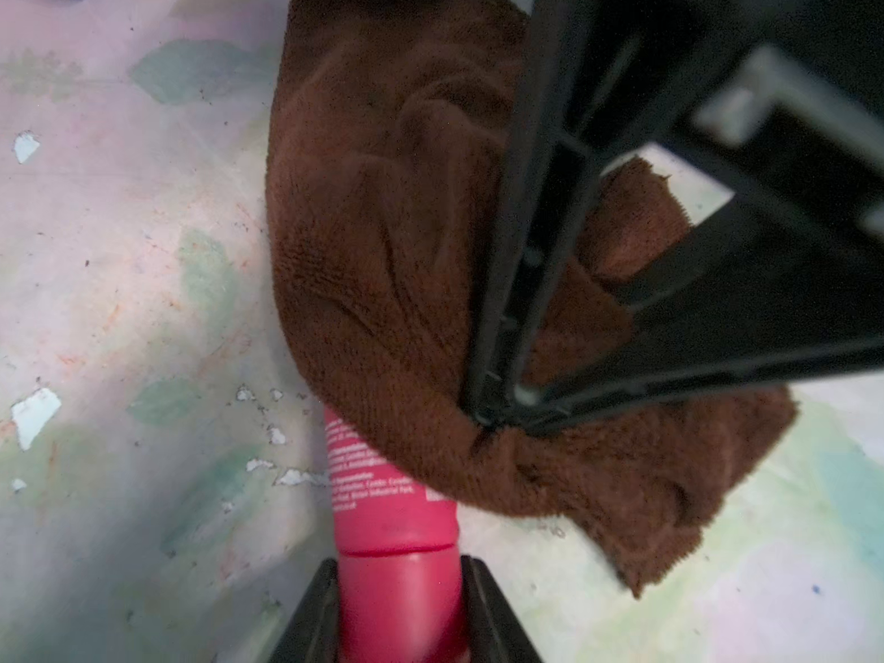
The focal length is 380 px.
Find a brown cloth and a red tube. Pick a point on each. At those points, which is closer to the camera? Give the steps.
Brown cloth: at (399, 61), depth ~ 13.1 cm
Red tube: at (396, 525), depth ~ 7.8 cm
Compare the depths: 7.8 < 13.1
Answer: red tube
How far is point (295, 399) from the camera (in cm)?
11.2
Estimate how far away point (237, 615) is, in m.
0.098
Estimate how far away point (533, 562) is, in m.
0.100
